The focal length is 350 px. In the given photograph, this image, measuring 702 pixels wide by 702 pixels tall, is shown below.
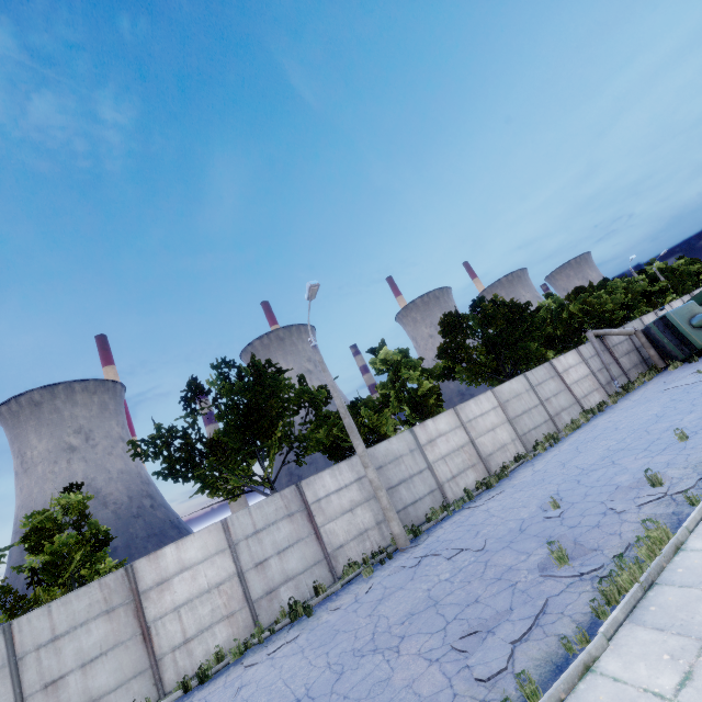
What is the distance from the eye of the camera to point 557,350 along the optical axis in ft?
110

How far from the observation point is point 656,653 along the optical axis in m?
4.45

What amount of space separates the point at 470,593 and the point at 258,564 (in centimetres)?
759

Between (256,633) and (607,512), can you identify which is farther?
(256,633)

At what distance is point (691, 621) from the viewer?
4.64m

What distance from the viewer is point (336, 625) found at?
9.39 metres

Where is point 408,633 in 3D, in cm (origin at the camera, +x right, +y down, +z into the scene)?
(122, 599, 745)

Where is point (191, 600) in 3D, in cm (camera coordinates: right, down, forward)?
(-508, 795, 1118)

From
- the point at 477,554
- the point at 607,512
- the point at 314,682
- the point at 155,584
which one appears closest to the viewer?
the point at 314,682

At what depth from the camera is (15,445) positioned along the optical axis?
73.1m

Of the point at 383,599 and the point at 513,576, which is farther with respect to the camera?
the point at 383,599

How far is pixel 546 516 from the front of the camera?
972 centimetres

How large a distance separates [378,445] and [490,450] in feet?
20.0

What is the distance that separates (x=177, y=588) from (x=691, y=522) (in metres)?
13.5

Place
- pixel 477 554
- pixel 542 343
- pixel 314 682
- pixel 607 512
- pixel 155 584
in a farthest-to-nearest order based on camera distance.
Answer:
1. pixel 542 343
2. pixel 155 584
3. pixel 477 554
4. pixel 607 512
5. pixel 314 682

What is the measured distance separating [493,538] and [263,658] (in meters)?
7.13

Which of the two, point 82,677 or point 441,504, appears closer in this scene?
point 82,677

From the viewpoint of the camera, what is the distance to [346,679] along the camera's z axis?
6.91 meters

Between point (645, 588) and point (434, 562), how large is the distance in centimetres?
594

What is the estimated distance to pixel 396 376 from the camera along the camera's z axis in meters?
19.9

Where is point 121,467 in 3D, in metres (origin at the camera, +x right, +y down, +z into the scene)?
(-50.21, 25.52, 76.69)

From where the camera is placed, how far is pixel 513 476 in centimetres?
1544

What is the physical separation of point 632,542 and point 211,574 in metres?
11.8
